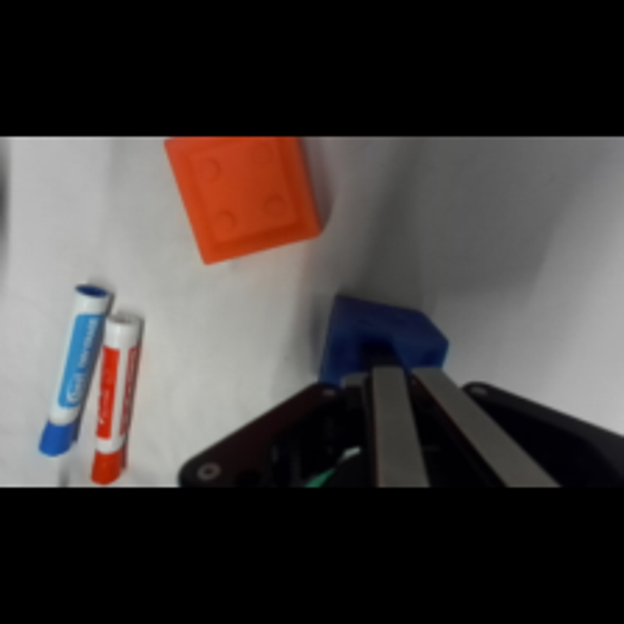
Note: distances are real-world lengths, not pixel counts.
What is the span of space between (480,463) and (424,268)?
0.411ft

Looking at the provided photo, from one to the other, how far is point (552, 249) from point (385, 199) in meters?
0.091

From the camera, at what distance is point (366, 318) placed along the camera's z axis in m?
0.158

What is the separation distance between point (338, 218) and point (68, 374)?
7.32 inches

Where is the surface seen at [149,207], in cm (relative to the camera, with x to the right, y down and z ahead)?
(-9.2, -6.1, 18.9)

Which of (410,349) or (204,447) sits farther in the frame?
(204,447)

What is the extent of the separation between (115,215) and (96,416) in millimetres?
134

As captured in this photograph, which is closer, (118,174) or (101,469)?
(118,174)

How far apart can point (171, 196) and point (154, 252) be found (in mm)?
33

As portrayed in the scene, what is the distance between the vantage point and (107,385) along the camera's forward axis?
0.204m

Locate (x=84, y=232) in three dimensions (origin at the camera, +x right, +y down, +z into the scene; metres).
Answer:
(-0.133, -0.049, 0.196)

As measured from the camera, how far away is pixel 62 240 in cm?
19.9

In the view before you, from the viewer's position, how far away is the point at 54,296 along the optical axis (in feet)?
0.682

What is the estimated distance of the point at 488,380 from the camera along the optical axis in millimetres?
196

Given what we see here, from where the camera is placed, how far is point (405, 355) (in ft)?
0.481

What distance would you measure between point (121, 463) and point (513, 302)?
0.266 m

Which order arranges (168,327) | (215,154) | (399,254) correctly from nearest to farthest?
(215,154)
(399,254)
(168,327)

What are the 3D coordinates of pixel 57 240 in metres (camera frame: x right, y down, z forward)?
(-0.151, -0.045, 0.199)

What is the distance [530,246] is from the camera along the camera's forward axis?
17.6 cm

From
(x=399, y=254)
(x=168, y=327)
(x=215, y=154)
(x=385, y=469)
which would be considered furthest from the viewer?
(x=168, y=327)

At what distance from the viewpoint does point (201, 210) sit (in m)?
0.140

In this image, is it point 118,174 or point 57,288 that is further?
point 57,288

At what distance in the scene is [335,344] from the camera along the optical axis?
0.151 m
